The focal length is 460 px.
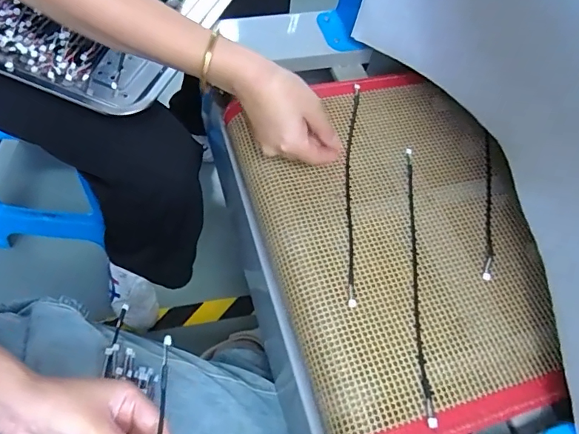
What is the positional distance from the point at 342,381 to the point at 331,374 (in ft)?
0.035

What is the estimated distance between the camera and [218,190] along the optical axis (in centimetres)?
112.1

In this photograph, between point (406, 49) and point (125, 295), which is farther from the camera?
point (125, 295)

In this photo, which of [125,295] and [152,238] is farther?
[125,295]

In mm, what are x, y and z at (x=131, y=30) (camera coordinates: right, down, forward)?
(-142, -167, 392)

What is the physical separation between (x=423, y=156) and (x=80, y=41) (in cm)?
43.2

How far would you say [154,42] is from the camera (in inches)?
15.76

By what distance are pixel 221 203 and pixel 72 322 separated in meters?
0.659

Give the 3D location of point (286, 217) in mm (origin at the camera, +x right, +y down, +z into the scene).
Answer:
(-3, -1, 485)

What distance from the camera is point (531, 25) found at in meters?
0.402

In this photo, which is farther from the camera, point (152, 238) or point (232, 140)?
point (152, 238)

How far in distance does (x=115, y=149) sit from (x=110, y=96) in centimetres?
7.4

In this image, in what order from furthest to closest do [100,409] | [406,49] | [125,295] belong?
1. [125,295]
2. [406,49]
3. [100,409]

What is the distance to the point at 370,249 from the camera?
1.575ft

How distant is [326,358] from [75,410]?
8.15 inches

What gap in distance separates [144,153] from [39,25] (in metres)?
0.198

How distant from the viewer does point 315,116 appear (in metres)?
0.454

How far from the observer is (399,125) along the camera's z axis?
55.5 cm

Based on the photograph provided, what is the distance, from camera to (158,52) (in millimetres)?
411

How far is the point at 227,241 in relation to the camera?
3.512ft

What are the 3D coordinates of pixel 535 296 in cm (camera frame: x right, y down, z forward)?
(24.0, 7.6, 48.0)

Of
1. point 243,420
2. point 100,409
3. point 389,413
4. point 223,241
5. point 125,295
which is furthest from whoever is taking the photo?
point 223,241

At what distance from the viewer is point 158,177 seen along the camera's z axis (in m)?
0.598
